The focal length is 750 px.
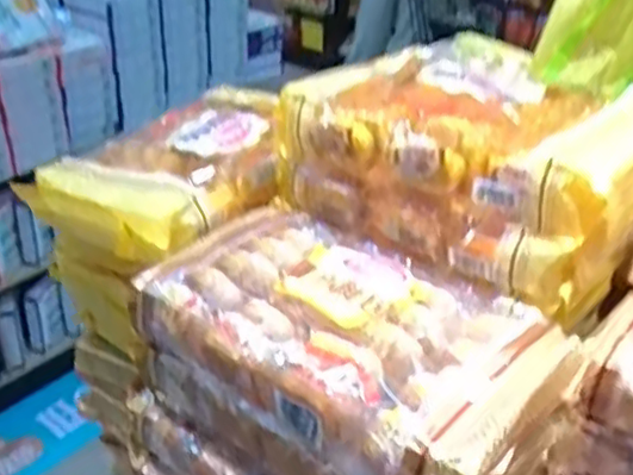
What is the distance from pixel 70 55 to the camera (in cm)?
162.7

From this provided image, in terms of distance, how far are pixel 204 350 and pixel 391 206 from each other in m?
0.222

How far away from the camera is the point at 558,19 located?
2.526 feet

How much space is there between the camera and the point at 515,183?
60.6cm

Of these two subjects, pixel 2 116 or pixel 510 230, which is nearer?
pixel 510 230

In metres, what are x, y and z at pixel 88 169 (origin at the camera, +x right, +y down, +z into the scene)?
(-0.239, -0.071, 0.787)

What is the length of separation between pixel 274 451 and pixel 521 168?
0.297m

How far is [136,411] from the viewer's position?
0.742 m

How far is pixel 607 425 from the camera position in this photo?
2.072 ft

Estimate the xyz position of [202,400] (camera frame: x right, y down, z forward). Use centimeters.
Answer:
(-10.2, 14.6, 66.1)

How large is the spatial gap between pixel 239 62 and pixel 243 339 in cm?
165.9

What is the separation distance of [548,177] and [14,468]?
1.789 metres

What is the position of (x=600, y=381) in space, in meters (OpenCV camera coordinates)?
(0.232, 0.118, 0.616)

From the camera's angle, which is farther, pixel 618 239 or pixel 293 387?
pixel 618 239

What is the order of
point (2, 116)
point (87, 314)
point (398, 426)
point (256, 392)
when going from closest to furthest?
point (398, 426)
point (256, 392)
point (87, 314)
point (2, 116)

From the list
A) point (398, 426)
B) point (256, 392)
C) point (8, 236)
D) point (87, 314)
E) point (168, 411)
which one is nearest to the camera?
point (398, 426)

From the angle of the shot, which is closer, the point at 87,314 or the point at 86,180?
the point at 86,180

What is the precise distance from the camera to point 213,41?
199.6 cm

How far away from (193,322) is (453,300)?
21.7cm

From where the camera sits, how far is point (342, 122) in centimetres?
67.6

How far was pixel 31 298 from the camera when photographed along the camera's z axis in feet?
6.446

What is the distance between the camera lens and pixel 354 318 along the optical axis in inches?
23.32

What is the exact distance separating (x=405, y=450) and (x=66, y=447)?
1.705m
